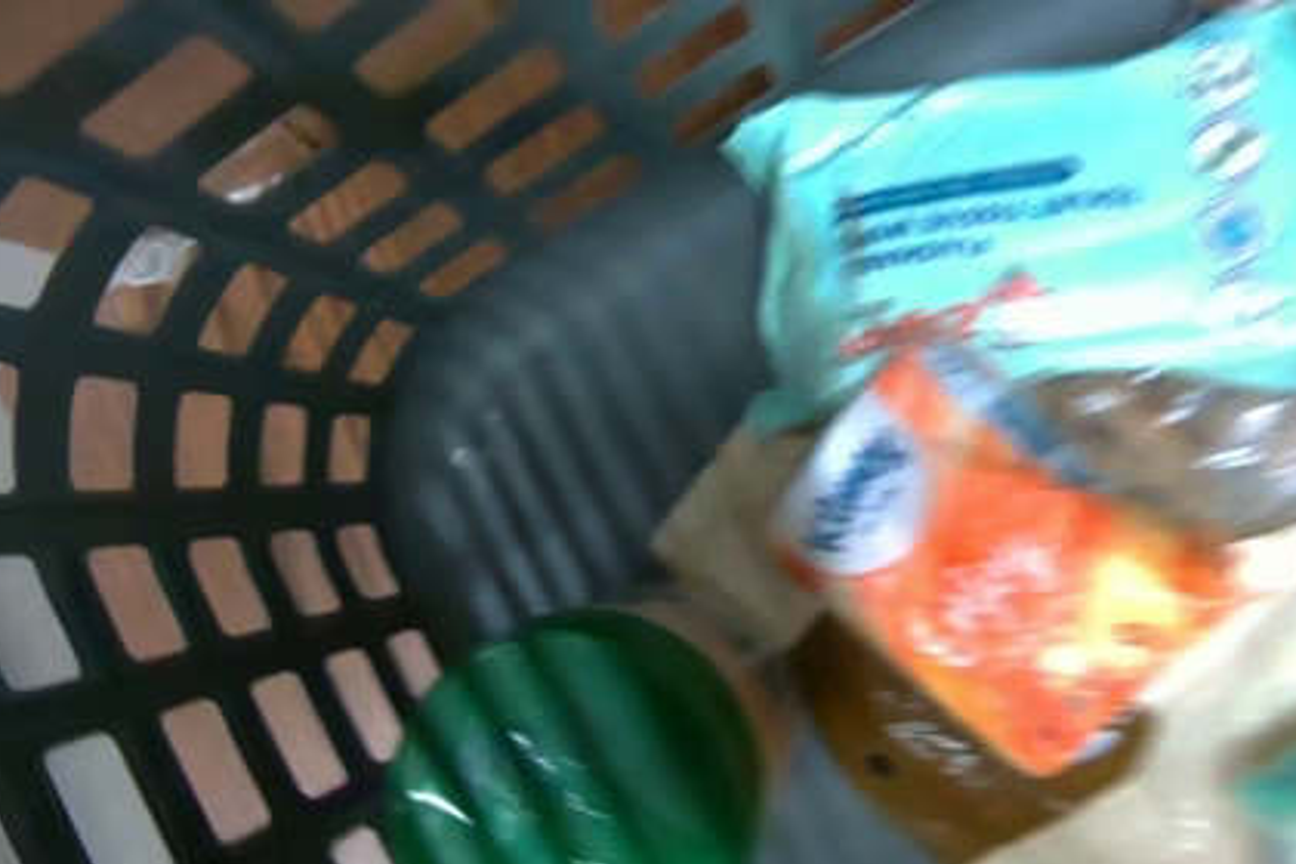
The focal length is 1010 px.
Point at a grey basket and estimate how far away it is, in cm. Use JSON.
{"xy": [97, 587], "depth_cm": 17.0}
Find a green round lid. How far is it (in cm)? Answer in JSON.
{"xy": [578, 794], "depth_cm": 17.3}
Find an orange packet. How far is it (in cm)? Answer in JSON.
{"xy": [1010, 587], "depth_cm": 18.1}
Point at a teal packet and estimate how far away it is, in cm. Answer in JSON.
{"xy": [1056, 202], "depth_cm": 19.4}
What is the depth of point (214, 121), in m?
0.15
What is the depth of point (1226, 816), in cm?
21.6
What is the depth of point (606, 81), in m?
0.19
